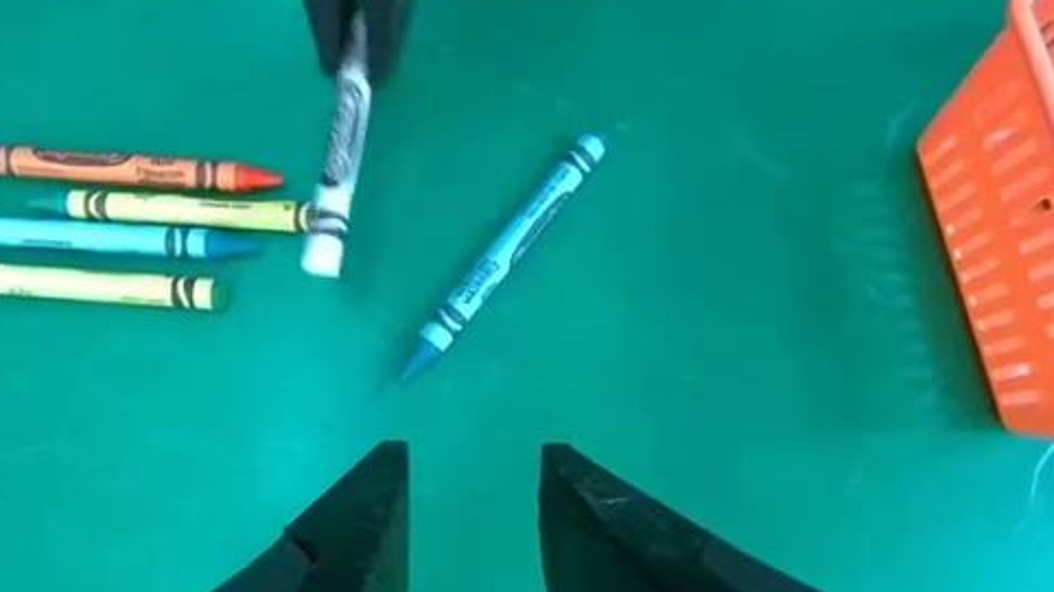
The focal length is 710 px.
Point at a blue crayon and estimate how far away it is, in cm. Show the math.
Pixel: (514, 243)
Opposite edges: (401, 379), (600, 138)
Span in pixels = √((600 − 401)² + (379 − 138)²) = 313 px
Actual span ≈ 9.1 cm
Distance from the camera = focal length × actual span ÷ span in pixels = 710 × 9.1 ÷ 313 = 20.6 cm
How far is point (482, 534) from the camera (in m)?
0.19
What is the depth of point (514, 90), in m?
0.21
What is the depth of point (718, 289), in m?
0.20
